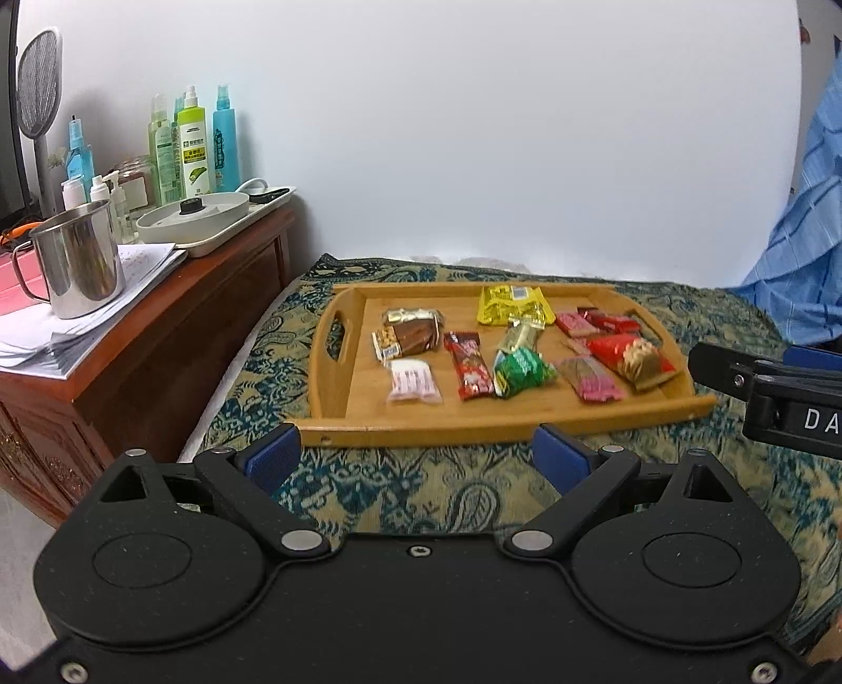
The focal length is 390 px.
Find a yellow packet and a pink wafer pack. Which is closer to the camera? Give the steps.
Yellow packet: at (509, 305), depth ≈ 44.2 cm
Pink wafer pack: at (592, 380), depth ≈ 31.0 cm
Depths: 31.0 < 44.2
Answer: pink wafer pack
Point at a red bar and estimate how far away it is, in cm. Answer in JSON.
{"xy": [470, 364], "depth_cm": 34.4}
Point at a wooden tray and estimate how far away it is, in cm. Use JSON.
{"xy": [337, 390], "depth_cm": 32.2}
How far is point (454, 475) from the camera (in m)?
0.27
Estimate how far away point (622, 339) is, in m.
0.34
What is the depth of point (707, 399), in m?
0.28
